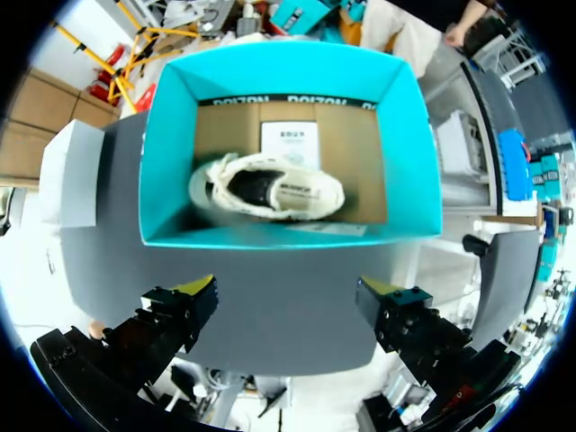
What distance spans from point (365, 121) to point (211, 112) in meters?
0.322

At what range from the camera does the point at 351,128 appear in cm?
34.2

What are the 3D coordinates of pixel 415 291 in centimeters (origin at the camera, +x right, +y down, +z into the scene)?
(6.5, 4.0, 7.7)

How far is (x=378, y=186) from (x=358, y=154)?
0.074 m

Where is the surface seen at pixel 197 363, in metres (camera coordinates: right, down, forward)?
(-0.245, 0.402, 0.350)

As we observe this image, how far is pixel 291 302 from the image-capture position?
1.150ft

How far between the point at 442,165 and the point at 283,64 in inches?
16.91

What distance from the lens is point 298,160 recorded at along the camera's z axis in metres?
0.347

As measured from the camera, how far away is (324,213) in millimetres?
292

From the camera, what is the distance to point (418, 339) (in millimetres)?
47

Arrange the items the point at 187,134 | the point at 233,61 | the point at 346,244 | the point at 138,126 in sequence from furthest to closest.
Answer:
the point at 138,126 > the point at 187,134 > the point at 233,61 > the point at 346,244

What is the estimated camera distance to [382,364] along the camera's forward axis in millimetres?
372

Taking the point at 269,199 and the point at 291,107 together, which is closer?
the point at 269,199

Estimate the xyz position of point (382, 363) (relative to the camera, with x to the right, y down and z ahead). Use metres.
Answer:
(0.267, 0.429, 0.371)

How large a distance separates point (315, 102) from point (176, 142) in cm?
27.2

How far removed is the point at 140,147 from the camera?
0.342 m

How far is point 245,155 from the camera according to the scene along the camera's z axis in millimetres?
346

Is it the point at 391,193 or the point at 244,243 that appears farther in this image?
the point at 391,193

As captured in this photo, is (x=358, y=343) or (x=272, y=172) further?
(x=358, y=343)

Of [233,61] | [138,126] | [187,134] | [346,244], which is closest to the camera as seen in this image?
[346,244]

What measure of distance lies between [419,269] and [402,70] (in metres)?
0.418

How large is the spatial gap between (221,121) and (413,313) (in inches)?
16.07

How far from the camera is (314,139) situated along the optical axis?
34.5 cm
